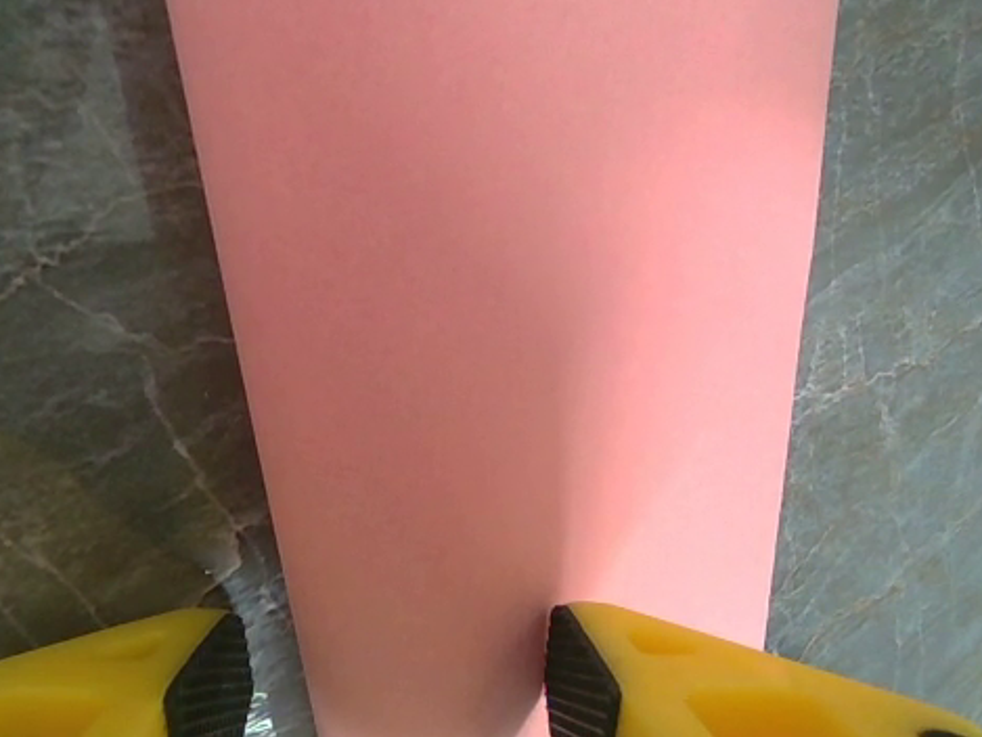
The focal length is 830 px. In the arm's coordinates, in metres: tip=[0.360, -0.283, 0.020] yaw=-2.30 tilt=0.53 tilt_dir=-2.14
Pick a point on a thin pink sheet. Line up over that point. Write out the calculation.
Thin pink sheet: pixel (503, 68)
Where the gripper would land: (389, 637)
Error right in the picture ≈ 0.013 m
Error up in the picture ≈ 0.061 m
Picture right, in the arm's axes = (cos(yaw), sin(yaw)) = (cos(-2.30), sin(-2.30)) = (-0.666, -0.746)
Picture up, in the arm's axes = (-sin(yaw), cos(yaw)) = (0.746, -0.666)
Move = error right * picture right + error up * picture up = 0.013 * (-0.666, -0.746) + 0.061 * (0.746, -0.666) = (0.037, -0.050) m
Goal = tip + move = (0.360, -0.283) + (0.037, -0.050) = (0.397, -0.333) m
Length of the move = sqrt(0.037^2 + (-0.050)^2) = 0.062 m
Lined up before moving (within 0.02 m)? 0.062 >= 0.02, so no
